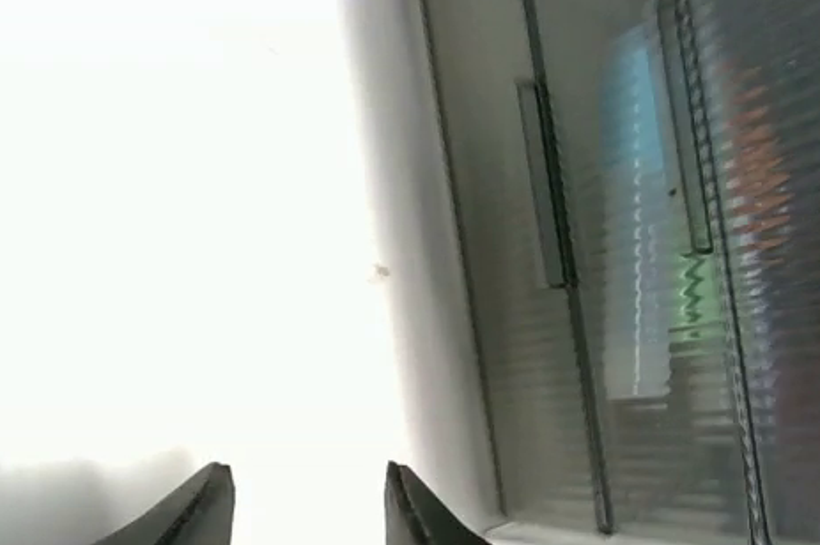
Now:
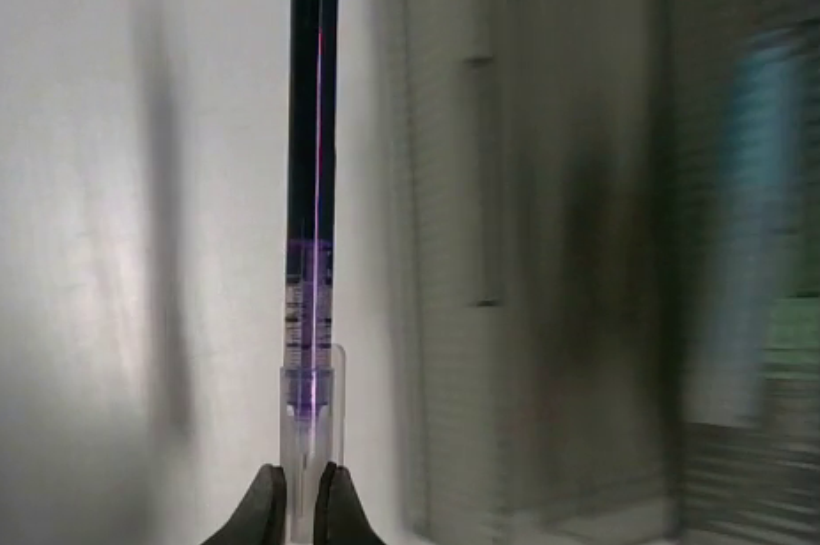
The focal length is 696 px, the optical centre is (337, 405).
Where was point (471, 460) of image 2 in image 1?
hidden
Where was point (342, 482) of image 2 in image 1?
on the gripper
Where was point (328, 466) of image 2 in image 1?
on the gripper
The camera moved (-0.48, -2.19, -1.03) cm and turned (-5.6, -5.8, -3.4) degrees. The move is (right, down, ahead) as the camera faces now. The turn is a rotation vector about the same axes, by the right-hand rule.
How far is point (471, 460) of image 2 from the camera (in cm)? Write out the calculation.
In image 1: hidden, so can't triangulate
Depth by eye ~ 26.8 cm
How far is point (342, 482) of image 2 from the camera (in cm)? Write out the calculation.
In image 1: it moves with the camera, so can't triangulate
Depth by eye ~ 13.4 cm
